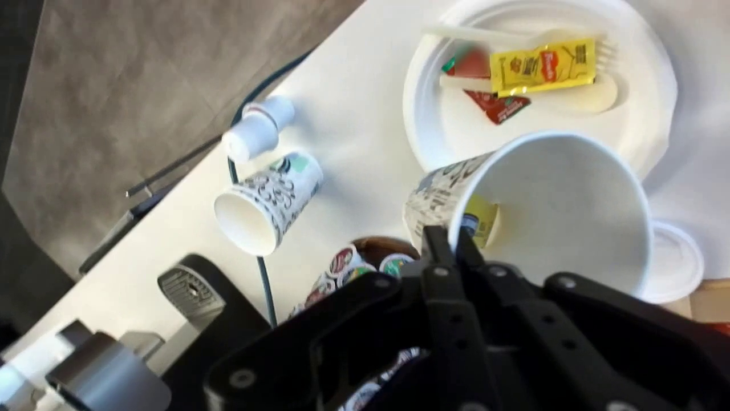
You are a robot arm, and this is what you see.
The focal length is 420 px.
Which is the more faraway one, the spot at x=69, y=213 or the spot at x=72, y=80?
the spot at x=69, y=213
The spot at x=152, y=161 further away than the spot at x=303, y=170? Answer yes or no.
yes
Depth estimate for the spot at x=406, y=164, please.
0.48 m
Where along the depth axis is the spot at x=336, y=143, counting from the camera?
0.50 m
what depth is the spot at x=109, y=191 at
2.68 m
